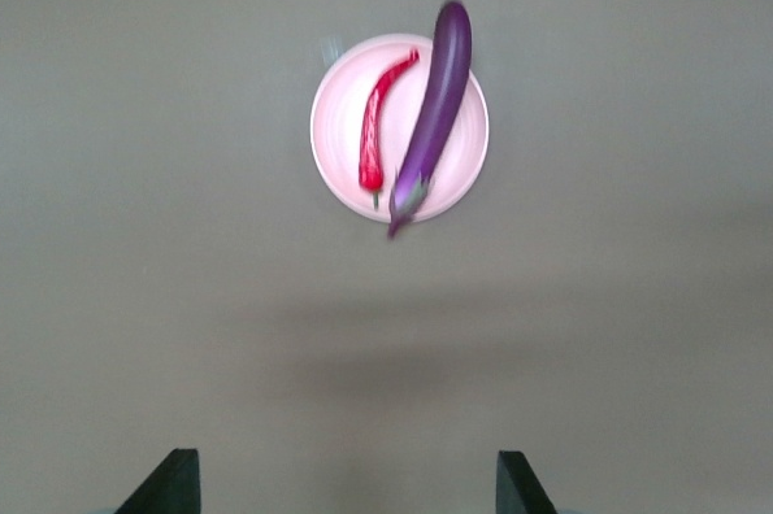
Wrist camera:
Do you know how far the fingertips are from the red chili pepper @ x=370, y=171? 0.441 meters
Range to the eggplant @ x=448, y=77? 0.492 meters
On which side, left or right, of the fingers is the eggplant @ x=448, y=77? right
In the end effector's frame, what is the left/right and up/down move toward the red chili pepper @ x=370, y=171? left: 0.003 meters, up: 0.139 meters
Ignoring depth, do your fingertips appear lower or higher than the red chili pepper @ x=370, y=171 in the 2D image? lower
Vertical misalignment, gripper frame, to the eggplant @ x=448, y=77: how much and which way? up: 0.223 meters
